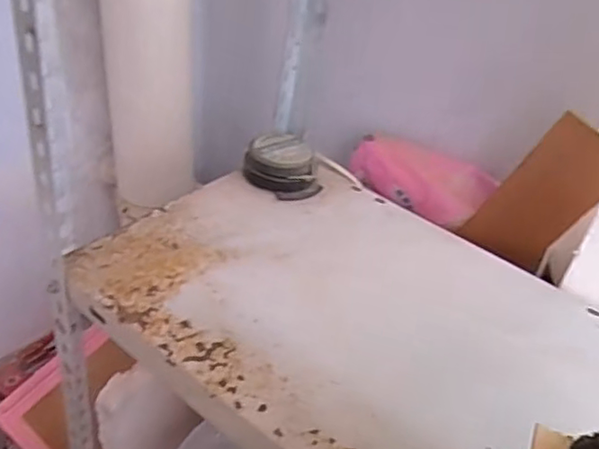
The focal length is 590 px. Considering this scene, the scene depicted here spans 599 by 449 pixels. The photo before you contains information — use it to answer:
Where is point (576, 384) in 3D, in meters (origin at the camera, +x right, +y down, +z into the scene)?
(0.216, 0.125, 0.460)

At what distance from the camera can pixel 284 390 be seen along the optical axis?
405mm

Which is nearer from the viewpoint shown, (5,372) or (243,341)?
(243,341)

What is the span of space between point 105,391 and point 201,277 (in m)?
0.307

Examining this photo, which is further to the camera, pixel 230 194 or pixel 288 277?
pixel 230 194

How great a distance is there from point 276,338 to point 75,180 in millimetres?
518

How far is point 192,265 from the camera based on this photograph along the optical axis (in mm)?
500

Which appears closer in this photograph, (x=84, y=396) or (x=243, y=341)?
(x=243, y=341)

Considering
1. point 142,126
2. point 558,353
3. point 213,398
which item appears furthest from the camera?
point 142,126

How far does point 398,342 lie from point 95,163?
0.589m

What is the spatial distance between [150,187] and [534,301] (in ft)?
1.710

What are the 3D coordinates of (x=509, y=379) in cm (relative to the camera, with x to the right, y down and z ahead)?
(15.9, 11.8, 44.9)

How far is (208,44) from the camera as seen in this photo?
0.947 m

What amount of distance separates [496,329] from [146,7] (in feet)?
1.755

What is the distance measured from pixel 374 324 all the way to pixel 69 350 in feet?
0.902

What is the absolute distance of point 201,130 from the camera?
1010mm

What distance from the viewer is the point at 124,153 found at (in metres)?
0.813

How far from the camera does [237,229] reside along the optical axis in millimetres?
551

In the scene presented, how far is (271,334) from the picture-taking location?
44.2 cm

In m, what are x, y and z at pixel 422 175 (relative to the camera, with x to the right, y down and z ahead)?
(0.157, -0.063, 0.758)

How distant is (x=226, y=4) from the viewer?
0.890 meters

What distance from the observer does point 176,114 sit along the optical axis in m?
0.778

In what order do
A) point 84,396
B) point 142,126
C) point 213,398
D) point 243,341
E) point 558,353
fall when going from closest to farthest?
1. point 213,398
2. point 243,341
3. point 558,353
4. point 84,396
5. point 142,126
